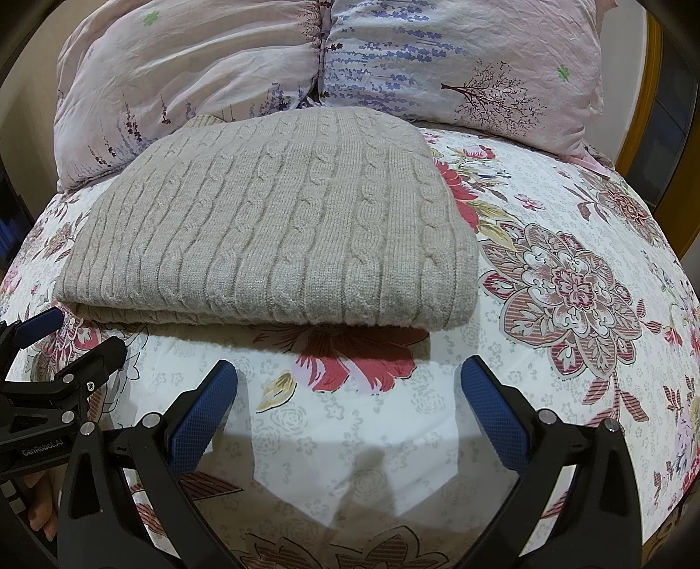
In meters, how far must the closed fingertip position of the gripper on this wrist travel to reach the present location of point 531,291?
0.111

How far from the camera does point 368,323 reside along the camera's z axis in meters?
0.094

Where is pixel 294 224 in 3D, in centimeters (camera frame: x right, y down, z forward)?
(-2.2, -2.4, 10.3)

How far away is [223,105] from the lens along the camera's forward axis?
0.229 meters

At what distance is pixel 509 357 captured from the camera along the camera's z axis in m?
0.109

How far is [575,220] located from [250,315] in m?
0.273

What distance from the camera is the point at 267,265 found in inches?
3.61

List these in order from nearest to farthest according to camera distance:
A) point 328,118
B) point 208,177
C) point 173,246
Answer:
point 173,246
point 208,177
point 328,118

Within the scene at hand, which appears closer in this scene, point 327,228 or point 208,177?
point 327,228

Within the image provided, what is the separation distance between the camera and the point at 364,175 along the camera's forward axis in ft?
0.404

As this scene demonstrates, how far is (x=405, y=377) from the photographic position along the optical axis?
0.105 m

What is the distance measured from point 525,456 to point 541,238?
0.170 meters

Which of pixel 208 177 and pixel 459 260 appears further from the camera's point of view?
pixel 208 177

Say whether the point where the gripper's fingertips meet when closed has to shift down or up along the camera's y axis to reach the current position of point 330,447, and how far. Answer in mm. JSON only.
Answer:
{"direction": "down", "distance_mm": 23}

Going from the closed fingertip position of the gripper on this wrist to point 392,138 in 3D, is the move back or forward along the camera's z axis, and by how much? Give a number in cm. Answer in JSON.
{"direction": "forward", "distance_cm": 2.5}

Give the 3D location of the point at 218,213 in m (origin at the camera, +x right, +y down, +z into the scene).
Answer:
(-0.059, -0.033, 0.109)

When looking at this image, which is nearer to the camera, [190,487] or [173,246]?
[190,487]

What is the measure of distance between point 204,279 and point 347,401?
0.072m

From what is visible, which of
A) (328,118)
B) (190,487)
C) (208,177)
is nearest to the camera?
(190,487)

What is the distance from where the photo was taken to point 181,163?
13.7cm

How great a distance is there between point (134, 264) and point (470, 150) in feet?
1.015

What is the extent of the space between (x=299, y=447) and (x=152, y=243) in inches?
4.29

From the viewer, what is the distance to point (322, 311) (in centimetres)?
9.0

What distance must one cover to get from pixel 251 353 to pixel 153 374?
52mm

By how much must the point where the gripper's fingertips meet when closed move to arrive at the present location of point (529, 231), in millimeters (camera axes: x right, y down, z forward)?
(134, -78, 38)

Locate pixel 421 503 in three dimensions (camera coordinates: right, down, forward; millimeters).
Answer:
(26, 79, 72)

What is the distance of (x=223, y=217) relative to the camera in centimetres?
10.8
